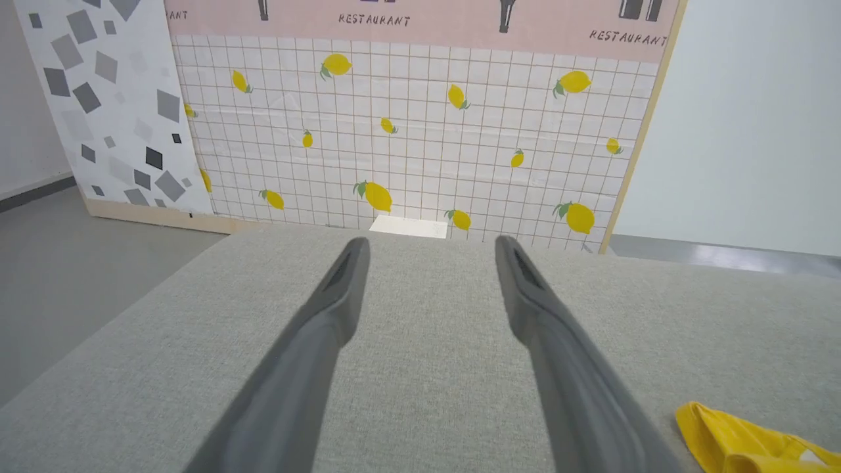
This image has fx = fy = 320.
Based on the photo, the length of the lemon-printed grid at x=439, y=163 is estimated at 1.236 meters.
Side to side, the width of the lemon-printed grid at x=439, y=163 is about 0.458 meters.
